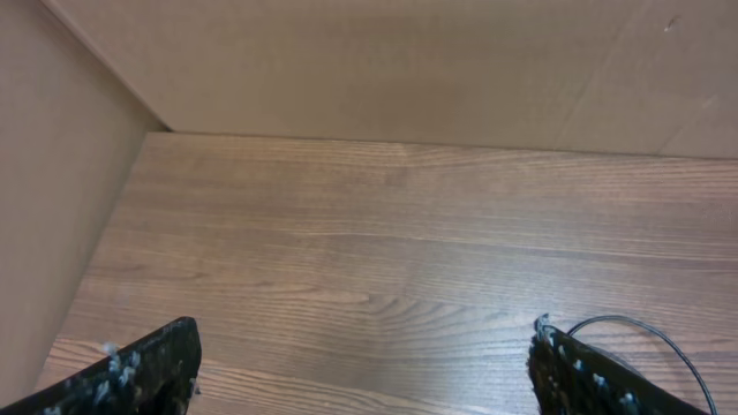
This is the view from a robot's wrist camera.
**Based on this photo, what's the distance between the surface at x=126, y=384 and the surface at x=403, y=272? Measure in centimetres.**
48.5 cm

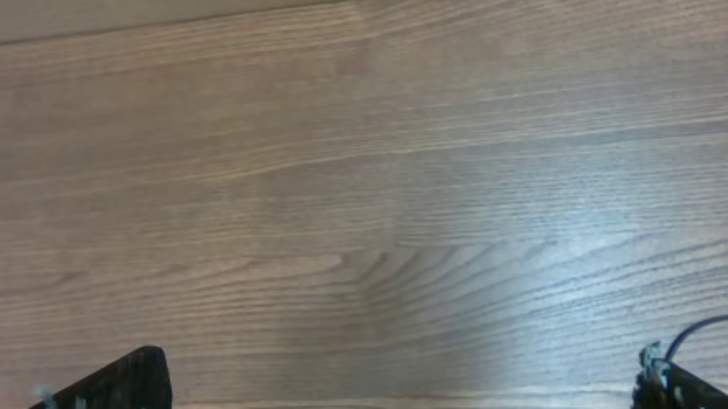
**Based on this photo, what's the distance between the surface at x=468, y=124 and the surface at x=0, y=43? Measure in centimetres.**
52.1 cm

